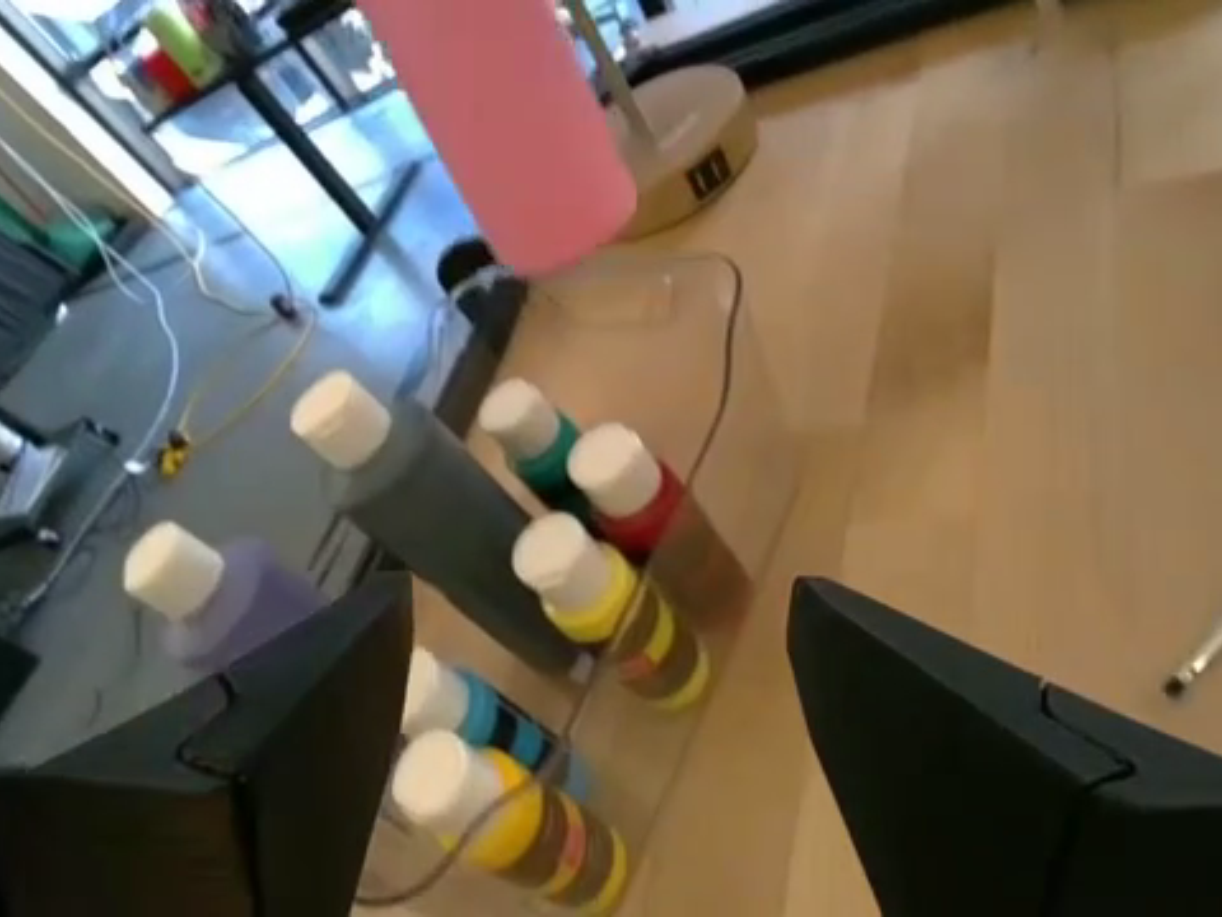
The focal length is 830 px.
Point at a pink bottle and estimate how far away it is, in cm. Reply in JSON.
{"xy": [482, 54], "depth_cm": 24.8}
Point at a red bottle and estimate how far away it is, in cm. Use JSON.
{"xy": [653, 520], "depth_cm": 29.3}
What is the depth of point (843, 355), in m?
0.391
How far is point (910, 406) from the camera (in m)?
0.354
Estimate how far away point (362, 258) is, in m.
2.954
